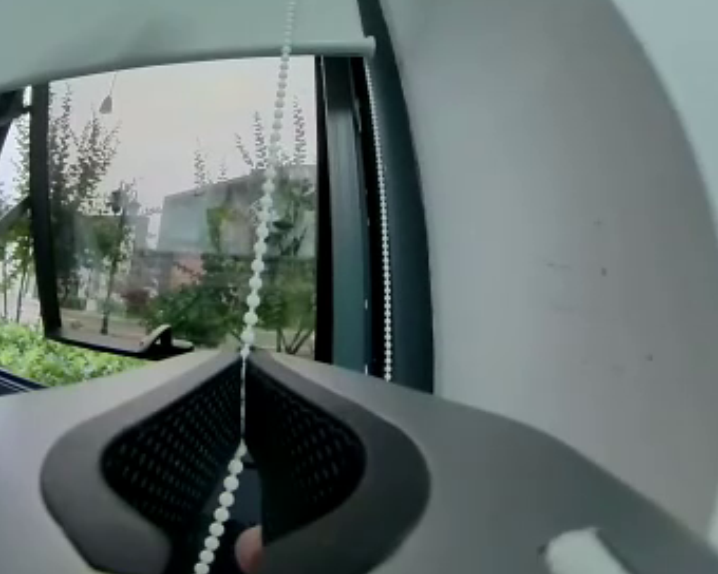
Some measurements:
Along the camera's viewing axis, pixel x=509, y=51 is 14 centimeters out.
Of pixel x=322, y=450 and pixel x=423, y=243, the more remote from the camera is pixel x=423, y=243.
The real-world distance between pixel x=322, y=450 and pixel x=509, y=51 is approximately 19 centimeters.
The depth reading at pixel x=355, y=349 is 32 centimeters.
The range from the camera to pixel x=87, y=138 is 43 centimeters.
